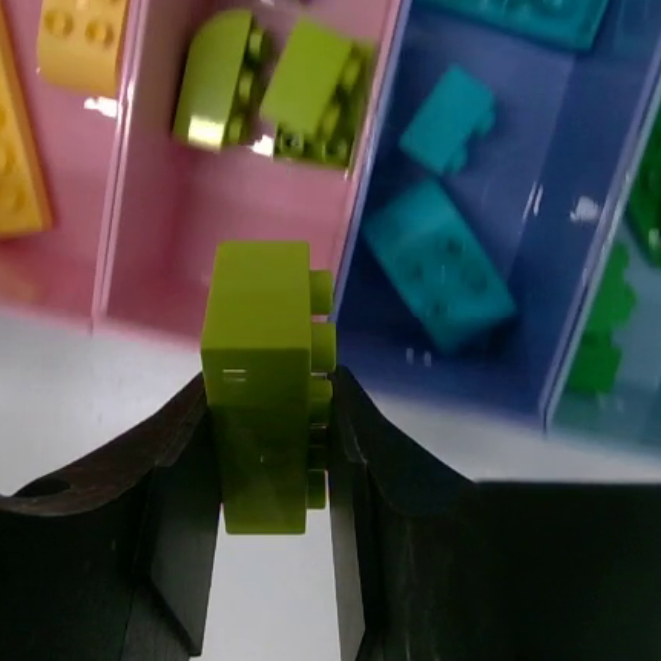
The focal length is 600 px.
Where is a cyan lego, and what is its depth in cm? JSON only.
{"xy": [437, 267], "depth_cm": 21.4}
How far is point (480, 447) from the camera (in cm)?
27.2
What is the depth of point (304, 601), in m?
0.299
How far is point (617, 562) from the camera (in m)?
0.031
